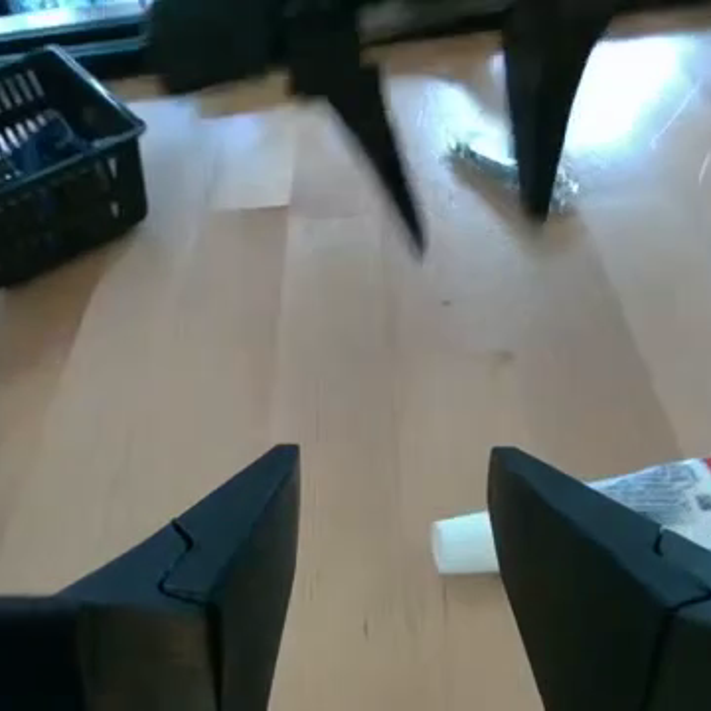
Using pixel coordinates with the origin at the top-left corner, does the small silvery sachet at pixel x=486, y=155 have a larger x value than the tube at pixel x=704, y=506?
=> no
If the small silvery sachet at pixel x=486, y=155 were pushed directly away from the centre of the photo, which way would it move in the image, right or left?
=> right
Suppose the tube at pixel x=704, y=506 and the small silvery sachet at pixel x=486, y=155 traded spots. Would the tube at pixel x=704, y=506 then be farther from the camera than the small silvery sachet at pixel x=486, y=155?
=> yes
